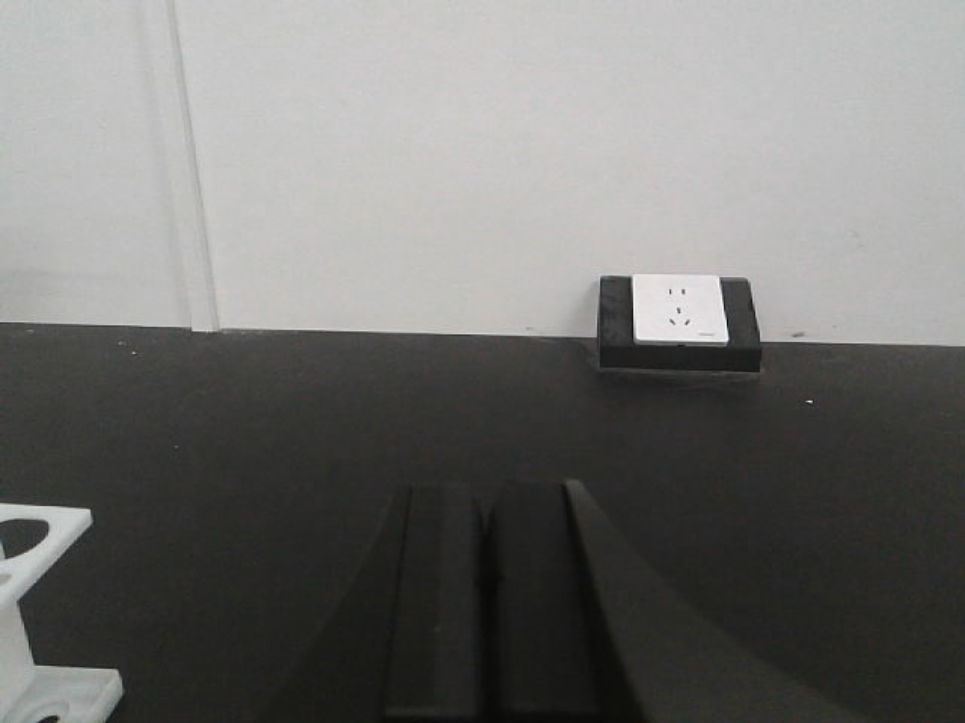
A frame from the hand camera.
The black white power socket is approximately 14.9 centimeters in width.
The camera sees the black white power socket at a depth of 70.7 centimeters.
